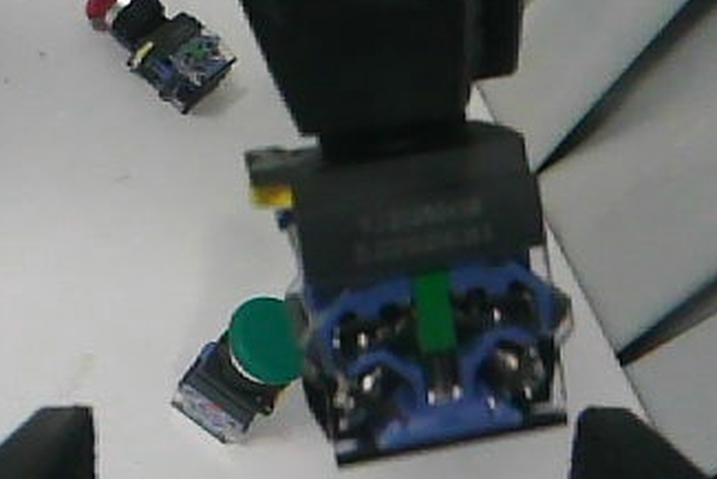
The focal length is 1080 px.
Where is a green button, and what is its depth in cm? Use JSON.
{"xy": [259, 336], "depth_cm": 45.2}
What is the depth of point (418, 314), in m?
0.14
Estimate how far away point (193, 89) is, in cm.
57.2
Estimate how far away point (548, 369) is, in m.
0.14
